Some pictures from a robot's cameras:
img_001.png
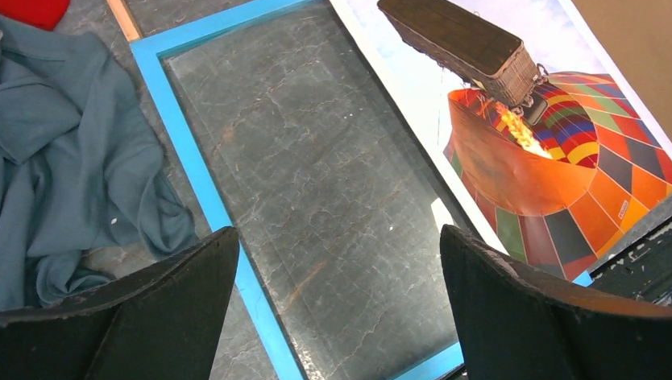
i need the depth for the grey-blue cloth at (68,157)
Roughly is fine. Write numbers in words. Three hundred twenty-eight millimetres
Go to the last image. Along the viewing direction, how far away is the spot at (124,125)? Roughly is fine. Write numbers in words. Three hundred forty-seven millimetres
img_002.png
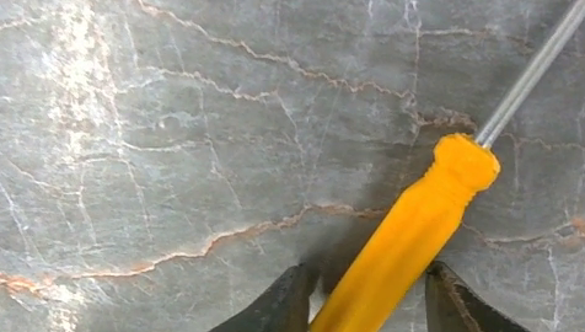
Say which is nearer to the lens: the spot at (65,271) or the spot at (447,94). The spot at (447,94)
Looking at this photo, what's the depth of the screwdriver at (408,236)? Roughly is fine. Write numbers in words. One hundred thirty millimetres
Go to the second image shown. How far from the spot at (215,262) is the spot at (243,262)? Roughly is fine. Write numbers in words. Eight millimetres
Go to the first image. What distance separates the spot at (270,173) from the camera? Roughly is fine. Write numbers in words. Three hundred sixty-nine millimetres
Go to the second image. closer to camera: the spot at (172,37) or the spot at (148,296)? The spot at (172,37)
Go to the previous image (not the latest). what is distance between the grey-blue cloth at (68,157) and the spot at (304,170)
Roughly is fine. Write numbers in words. Two hundred twenty-two millimetres
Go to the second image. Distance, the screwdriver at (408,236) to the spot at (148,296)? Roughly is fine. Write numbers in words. Eighty millimetres
